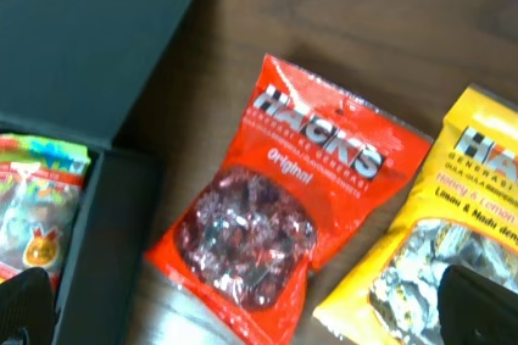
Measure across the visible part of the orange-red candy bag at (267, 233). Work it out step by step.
Physical size ≈ 16.1 cm
Edge pixels: (218, 316), (352, 94)
Apparent size = √((352 - 218)² + (316 - 94)²) = 259 px
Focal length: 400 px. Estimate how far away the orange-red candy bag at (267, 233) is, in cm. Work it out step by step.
Depth = focal length · physical size / apparent size = 400 · 16.1 / 259 = 24.9 cm
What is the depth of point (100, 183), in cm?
21.4
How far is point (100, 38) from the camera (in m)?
0.253
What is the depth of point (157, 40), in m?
0.247
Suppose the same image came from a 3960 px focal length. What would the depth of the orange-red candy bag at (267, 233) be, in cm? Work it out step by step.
Depth = focal length · physical size / apparent size = 3960 · 16.1 / 259 = 246.2 cm
